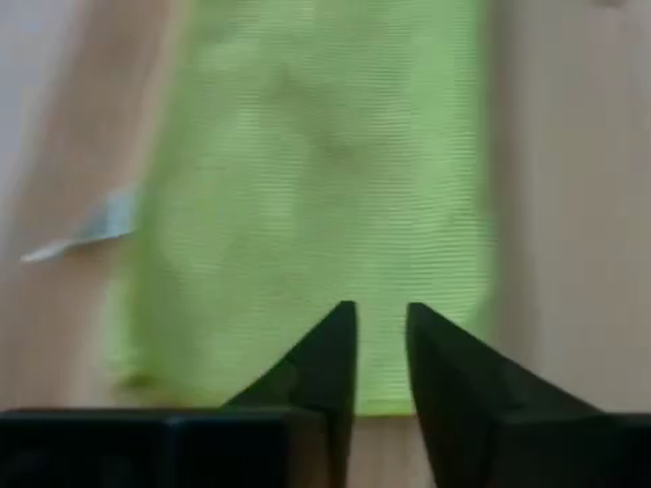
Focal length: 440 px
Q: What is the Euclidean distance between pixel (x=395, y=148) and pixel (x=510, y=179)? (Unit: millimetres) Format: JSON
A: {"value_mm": 52}
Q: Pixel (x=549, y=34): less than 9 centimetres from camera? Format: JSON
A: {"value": false}
